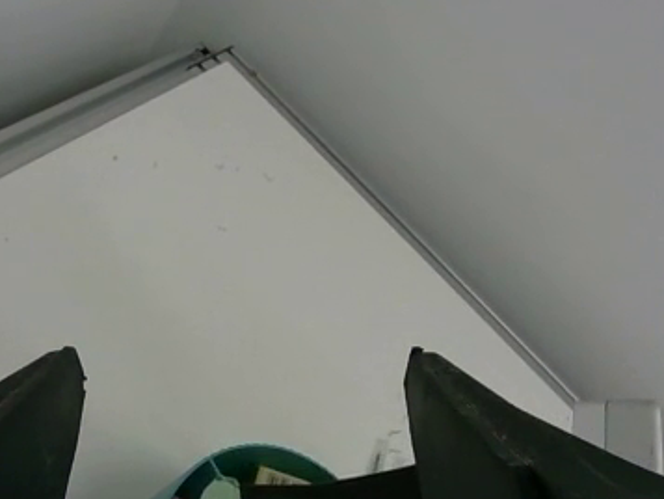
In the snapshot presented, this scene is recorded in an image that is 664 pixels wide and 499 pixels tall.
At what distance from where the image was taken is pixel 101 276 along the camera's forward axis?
50.6cm

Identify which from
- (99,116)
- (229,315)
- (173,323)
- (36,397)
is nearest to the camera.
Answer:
(36,397)

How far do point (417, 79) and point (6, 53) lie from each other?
40.9cm

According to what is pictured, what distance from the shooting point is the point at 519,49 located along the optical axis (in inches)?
28.81

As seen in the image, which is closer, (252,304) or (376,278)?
(252,304)

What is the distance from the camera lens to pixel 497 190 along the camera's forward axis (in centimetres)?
80.4

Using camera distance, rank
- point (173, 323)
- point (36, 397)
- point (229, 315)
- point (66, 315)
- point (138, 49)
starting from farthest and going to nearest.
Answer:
point (138, 49)
point (229, 315)
point (173, 323)
point (66, 315)
point (36, 397)

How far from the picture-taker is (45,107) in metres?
0.738

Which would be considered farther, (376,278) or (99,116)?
(376,278)

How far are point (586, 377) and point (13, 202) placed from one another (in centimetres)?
65.6

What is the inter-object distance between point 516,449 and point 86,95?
64.3cm

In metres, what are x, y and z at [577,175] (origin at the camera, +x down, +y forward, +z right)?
(-0.074, 0.763, 0.248)

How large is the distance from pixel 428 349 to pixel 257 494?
1.332ft

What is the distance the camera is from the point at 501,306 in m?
0.862

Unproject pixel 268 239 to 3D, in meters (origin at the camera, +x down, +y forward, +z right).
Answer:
(-0.009, 0.634, -0.056)

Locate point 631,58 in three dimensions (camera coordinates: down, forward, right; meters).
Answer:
(-0.174, 0.696, 0.273)

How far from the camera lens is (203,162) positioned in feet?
2.095

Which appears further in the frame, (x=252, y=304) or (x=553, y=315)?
(x=553, y=315)

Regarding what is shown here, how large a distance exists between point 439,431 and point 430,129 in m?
0.704

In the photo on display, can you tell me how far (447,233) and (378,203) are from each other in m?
0.090

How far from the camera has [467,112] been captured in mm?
779

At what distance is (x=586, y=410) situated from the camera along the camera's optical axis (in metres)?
0.209

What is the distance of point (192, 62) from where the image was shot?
78.6cm
